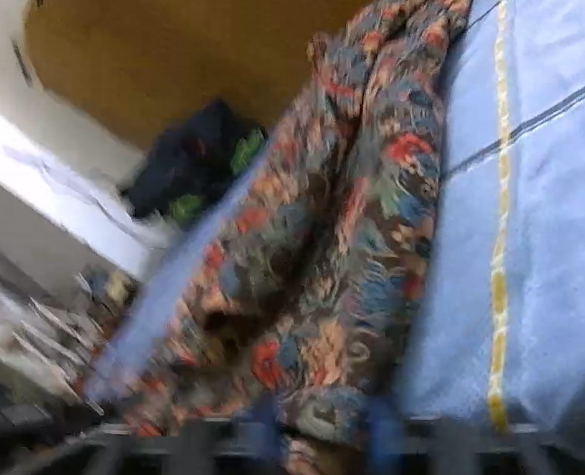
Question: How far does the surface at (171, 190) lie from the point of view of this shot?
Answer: 780 mm

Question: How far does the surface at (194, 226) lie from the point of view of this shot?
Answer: 837 mm

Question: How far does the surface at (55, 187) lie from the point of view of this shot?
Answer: 1048 mm

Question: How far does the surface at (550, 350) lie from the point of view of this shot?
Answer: 107 mm

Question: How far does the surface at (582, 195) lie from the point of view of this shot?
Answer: 127 mm

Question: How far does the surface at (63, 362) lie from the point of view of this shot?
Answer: 879 mm

